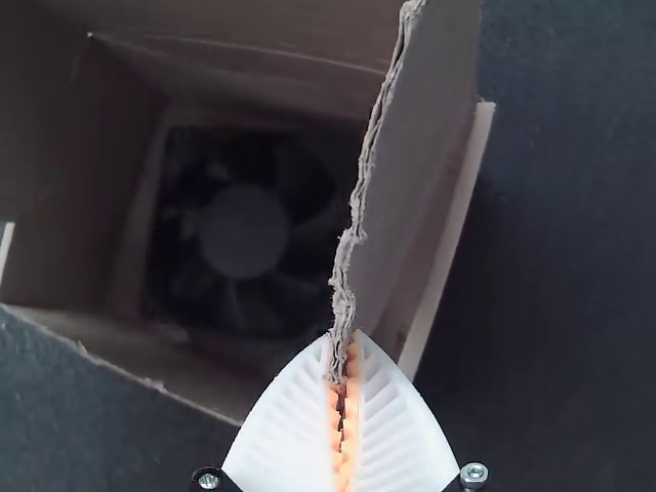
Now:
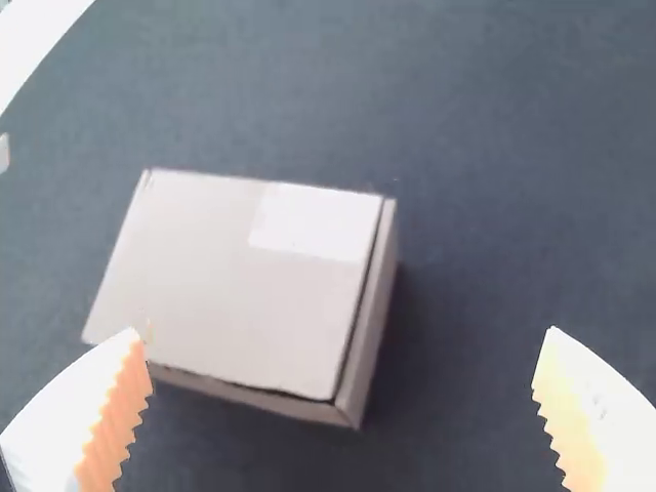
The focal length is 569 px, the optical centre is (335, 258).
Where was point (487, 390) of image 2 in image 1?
[584, 389]
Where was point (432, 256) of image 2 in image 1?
[533, 168]
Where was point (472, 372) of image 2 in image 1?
[568, 360]
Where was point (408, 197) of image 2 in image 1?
[504, 69]
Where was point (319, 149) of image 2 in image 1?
out of view
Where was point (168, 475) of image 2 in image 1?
[129, 452]
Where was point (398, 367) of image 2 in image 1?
[465, 340]
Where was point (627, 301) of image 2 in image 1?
out of view
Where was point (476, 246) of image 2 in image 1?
[597, 163]
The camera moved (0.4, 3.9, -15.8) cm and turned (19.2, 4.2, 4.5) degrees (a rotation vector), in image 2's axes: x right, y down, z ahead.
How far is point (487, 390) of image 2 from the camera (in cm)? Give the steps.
Same point in image 1: (584, 389)
Lens distortion: too large to triangulate
Depth by eye ≈ 37.2 cm
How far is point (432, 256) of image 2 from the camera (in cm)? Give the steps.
Same point in image 1: (533, 168)
Lens distortion: too large to triangulate
Depth by eye ≈ 41.8 cm
